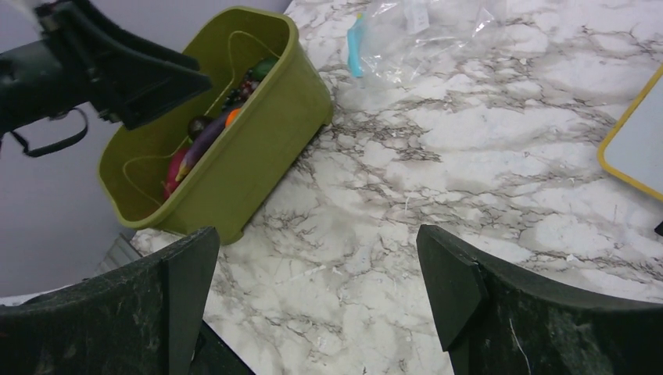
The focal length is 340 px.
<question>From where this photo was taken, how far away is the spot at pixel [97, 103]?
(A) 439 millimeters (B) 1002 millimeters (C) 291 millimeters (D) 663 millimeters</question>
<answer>(C)</answer>
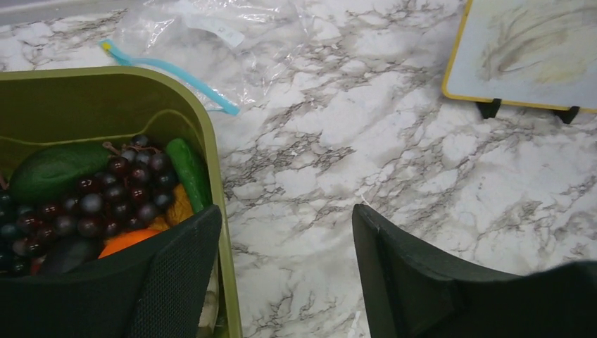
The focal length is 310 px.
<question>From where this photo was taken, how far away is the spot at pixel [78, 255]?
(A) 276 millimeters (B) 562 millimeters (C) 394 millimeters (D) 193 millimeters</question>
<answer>(A)</answer>
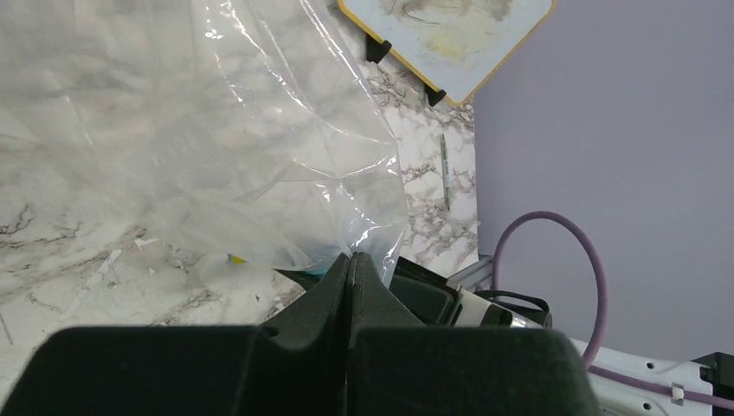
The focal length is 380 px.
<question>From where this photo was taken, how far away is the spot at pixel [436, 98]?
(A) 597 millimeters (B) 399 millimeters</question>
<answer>(A)</answer>
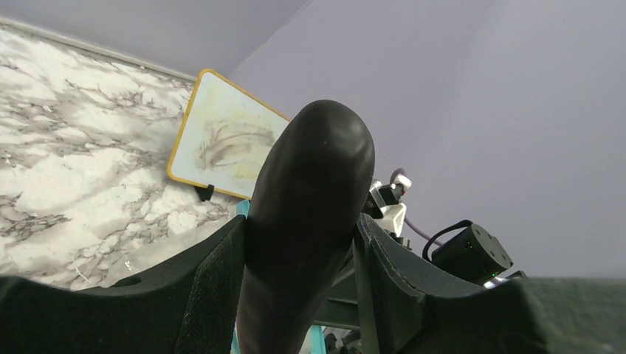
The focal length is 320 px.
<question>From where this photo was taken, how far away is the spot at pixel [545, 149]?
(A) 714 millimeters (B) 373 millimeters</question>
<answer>(A)</answer>
